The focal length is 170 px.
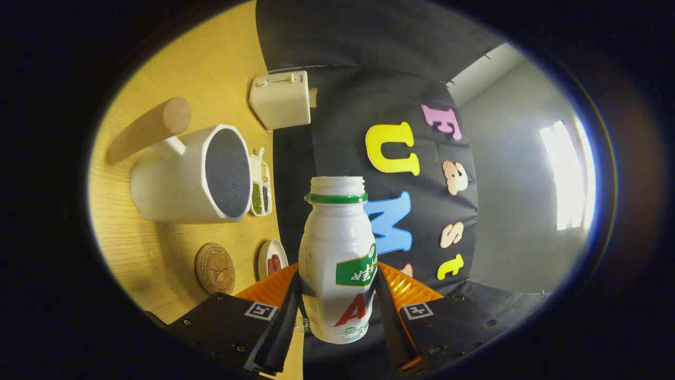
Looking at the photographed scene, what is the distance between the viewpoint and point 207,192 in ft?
0.240

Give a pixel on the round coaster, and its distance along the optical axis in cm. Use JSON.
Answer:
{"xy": [214, 267], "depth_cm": 15.4}

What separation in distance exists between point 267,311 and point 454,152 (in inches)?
47.79

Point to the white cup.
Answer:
[184,181]

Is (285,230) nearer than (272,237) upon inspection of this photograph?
No

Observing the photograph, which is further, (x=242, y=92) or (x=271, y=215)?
(x=271, y=215)

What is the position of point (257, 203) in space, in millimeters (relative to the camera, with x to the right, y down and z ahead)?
(-194, 19, 365)

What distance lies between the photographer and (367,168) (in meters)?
0.783

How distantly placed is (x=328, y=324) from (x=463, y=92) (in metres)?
1.919

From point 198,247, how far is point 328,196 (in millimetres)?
173

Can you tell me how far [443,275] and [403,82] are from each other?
148.2 centimetres

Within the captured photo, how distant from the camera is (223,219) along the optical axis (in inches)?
3.53

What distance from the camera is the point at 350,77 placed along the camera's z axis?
0.801 meters

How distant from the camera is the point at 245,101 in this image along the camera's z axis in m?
0.338

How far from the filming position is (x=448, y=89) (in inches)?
39.60

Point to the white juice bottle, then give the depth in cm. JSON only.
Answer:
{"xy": [337, 258], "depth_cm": 9.6}

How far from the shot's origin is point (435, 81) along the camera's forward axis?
911mm

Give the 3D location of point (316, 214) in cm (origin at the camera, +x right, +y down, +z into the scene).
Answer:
(-1.6, 1.2, 10.6)

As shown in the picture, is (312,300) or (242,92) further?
(242,92)

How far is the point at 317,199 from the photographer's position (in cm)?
10.2
